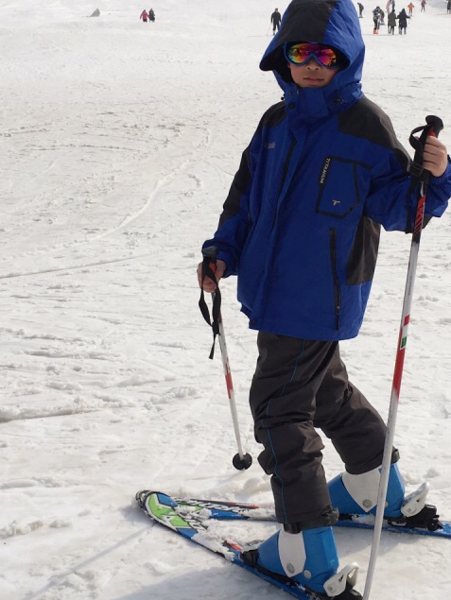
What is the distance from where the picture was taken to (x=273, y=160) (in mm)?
2756

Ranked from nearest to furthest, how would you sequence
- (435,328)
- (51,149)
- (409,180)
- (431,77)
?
(409,180), (435,328), (51,149), (431,77)

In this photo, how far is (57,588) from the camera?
292 cm

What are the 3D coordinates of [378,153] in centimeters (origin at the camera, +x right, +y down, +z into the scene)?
(45, -43, 265)

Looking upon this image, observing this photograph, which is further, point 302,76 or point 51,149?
point 51,149

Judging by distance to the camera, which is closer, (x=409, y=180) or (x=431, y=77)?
(x=409, y=180)

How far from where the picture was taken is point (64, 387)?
453cm

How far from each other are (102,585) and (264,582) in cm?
51

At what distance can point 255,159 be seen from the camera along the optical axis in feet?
9.45

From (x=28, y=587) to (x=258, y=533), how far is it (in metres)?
0.81

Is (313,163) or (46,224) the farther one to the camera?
(46,224)

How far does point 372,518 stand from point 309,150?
1.38 m

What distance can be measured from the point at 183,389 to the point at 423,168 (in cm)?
221

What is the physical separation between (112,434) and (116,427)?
7 centimetres

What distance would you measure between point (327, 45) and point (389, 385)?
86.4 inches

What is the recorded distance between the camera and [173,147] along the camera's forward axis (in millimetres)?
11443

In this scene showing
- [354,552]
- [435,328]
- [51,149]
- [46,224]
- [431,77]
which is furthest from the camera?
[431,77]

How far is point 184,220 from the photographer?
8068 mm

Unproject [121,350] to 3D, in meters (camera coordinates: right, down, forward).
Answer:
(-0.57, 0.27, 5.04)

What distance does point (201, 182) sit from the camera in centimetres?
950

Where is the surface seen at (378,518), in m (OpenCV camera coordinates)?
(0.43, 0.62, 2.58)

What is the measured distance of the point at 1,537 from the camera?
3.22 meters

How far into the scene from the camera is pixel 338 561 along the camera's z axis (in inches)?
110
